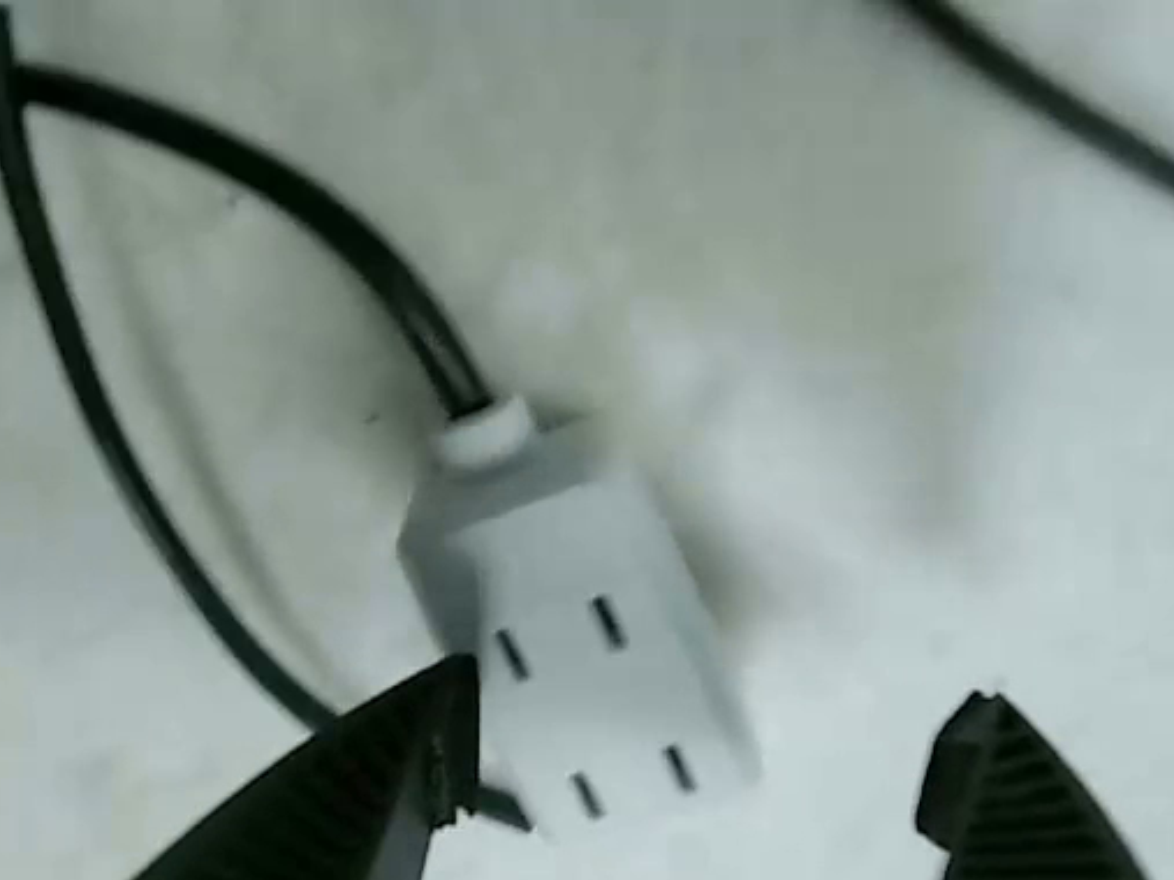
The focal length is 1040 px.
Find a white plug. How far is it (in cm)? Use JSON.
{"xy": [543, 556], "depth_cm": 11.7}
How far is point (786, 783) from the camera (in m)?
0.153
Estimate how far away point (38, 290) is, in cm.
11.4
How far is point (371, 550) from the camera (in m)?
0.138
